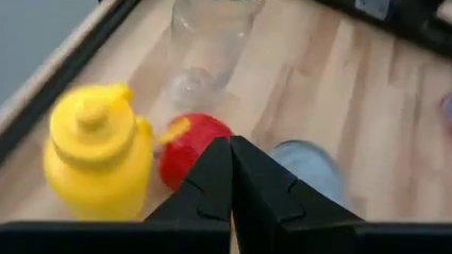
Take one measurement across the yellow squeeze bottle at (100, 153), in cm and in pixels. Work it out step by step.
Physical size ≈ 7.0 cm
Edges: (45, 153), (152, 153)
Size in the image = 152 − 45 = 107 px
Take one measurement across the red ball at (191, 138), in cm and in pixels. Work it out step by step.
Physical size ≈ 6.8 cm
Edges: (159, 170), (212, 118)
Size in the image = √((212 − 159)² + (170 − 118)²) = 74 px
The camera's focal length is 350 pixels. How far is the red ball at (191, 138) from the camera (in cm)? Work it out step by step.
Distance = focal length × physical size ÷ size in the image = 350 × 6.8 ÷ 74 = 32.2 cm
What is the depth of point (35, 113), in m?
0.36
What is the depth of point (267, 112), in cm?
42.8
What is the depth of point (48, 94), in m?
0.38
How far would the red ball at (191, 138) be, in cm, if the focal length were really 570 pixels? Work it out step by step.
Distance = focal length × physical size ÷ size in the image = 570 × 6.8 ÷ 74 = 52.4 cm
